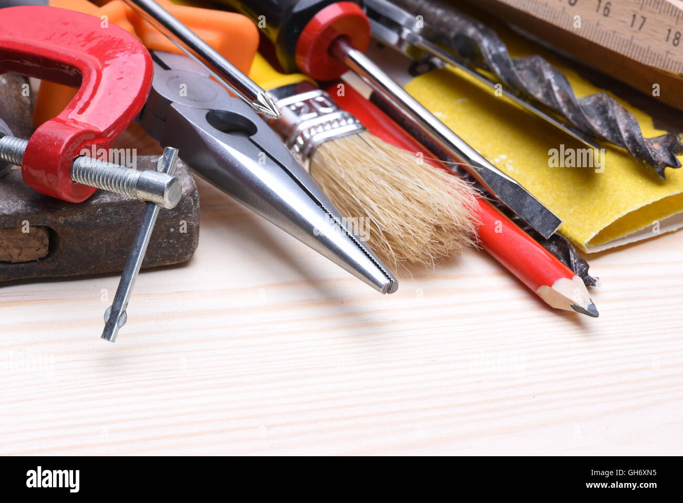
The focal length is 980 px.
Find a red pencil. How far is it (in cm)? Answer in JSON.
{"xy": [491, 221], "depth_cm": 22.7}
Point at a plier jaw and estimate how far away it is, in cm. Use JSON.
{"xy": [250, 164], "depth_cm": 21.8}
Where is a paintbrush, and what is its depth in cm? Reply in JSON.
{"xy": [371, 175], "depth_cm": 23.1}
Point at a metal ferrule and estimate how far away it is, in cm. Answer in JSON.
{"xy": [310, 120], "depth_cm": 24.5}
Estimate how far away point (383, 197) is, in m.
0.227
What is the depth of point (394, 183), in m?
0.230
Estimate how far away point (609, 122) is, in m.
0.246
